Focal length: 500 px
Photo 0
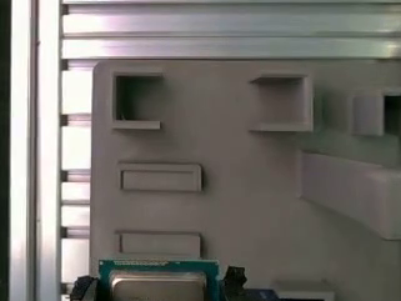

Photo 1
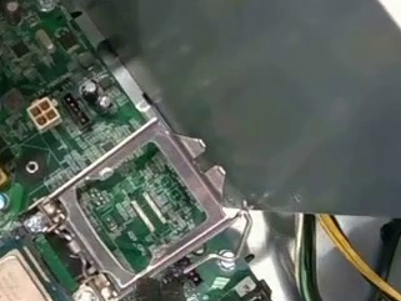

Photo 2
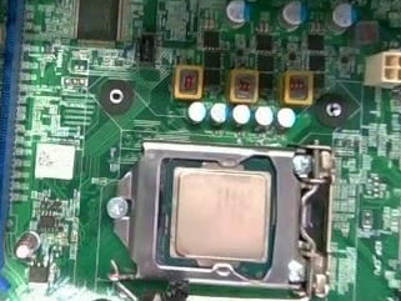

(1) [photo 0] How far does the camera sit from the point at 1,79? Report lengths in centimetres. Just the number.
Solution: 116.1
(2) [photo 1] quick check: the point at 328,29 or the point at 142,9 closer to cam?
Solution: point at 328,29
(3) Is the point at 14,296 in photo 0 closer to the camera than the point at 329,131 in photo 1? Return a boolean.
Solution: False
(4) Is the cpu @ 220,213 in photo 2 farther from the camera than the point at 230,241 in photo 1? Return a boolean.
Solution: False
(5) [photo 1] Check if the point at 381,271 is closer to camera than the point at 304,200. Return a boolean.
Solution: False
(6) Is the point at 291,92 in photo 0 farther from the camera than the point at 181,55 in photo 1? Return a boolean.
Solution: True
